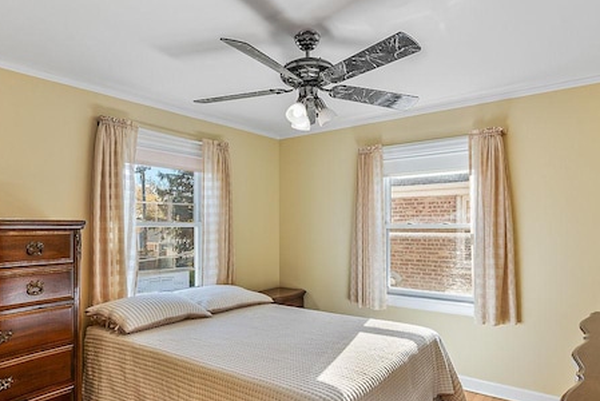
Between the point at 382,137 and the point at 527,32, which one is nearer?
the point at 527,32

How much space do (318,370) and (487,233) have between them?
6.78ft

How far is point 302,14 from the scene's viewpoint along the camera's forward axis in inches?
83.5

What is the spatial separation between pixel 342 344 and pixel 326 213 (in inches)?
82.5

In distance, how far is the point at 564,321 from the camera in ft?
9.93

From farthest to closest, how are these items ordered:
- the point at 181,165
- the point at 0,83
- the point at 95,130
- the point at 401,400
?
the point at 181,165
the point at 95,130
the point at 0,83
the point at 401,400

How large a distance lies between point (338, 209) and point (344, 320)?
5.00 feet

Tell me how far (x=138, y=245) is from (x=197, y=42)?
1.79 metres

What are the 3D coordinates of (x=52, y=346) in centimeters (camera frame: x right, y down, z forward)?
(-148, 88, 227)

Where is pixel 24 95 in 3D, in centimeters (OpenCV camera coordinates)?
(-192, -72, 276)

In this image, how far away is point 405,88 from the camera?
128 inches

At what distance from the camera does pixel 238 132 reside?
14.2 feet

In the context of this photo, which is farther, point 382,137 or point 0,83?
point 382,137

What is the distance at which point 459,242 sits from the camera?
11.8ft

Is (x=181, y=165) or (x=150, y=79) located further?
(x=181, y=165)

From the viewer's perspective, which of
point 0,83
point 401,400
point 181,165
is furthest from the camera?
point 181,165

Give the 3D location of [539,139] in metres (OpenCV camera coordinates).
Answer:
(1.88, -0.47, 3.21)

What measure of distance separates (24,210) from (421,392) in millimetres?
2877

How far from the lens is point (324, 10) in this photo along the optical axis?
2083 millimetres

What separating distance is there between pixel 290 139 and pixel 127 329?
2865 millimetres

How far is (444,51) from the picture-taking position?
2.59 m

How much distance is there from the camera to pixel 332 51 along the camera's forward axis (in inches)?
101

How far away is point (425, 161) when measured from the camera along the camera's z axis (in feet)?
12.2
